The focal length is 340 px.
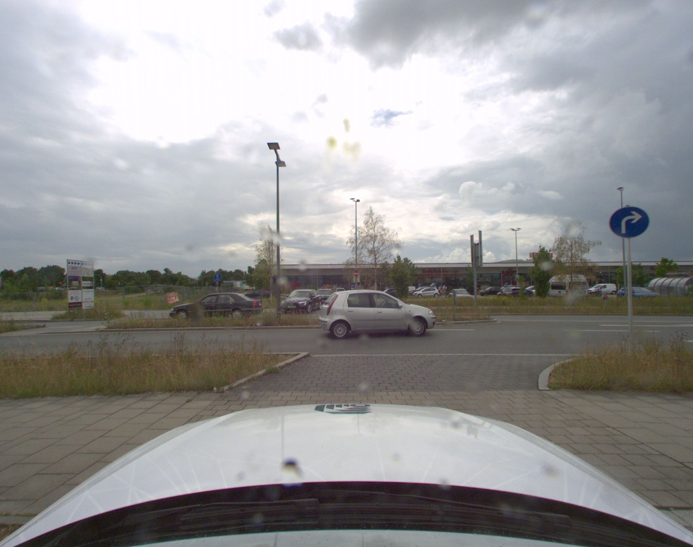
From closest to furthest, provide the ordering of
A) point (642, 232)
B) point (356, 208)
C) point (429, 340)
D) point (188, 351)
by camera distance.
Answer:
point (642, 232) < point (188, 351) < point (429, 340) < point (356, 208)

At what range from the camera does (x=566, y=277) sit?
25.9 metres

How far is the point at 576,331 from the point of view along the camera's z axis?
11441mm

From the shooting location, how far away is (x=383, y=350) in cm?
856

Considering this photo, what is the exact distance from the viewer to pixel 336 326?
1065cm

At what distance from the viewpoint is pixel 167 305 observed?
2705cm

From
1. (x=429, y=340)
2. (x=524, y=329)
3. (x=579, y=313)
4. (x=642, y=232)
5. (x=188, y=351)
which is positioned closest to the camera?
(x=642, y=232)

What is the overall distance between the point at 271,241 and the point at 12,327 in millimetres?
17399

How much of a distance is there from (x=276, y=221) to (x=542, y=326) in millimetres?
11012

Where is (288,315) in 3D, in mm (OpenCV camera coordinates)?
(-2314, 1641, 13449)

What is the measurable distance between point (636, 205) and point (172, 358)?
9497 millimetres

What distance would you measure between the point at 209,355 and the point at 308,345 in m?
2.98

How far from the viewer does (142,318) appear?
1356 centimetres

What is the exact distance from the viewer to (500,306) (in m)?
20.1

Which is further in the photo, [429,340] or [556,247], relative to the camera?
[556,247]

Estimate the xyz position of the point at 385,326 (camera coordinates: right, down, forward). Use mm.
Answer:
(1196, 1623, 10618)

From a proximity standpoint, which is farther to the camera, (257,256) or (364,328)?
(257,256)

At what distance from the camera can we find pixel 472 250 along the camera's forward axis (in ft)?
70.4

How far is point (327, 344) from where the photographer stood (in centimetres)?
937

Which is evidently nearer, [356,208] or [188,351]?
[188,351]

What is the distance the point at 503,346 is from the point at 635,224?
4001 millimetres

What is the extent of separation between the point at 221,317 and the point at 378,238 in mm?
16231

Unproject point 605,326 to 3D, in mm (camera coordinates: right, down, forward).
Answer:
(9377, 1914, 12554)
